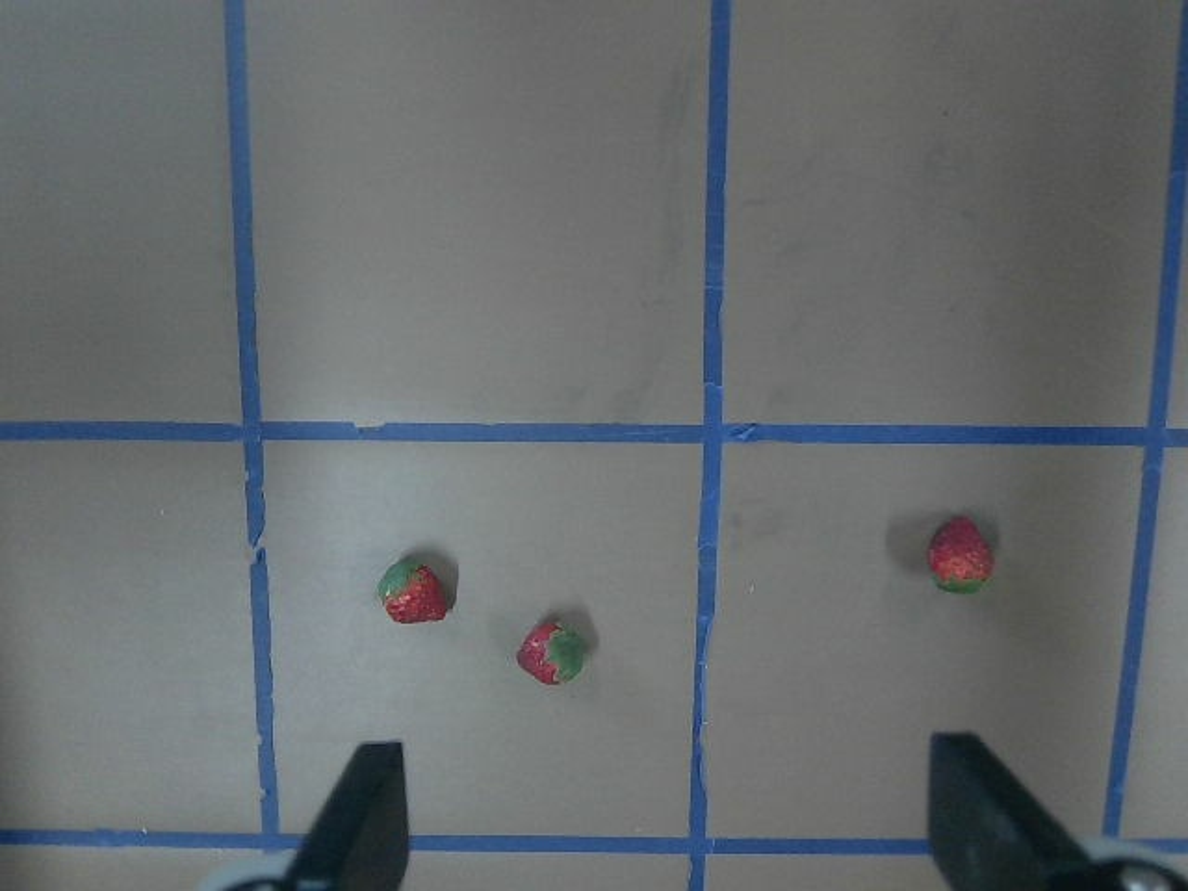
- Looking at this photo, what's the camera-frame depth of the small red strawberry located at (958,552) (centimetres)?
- I'd estimate 44.3 cm.
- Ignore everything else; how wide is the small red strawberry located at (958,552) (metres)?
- roughly 0.030 m
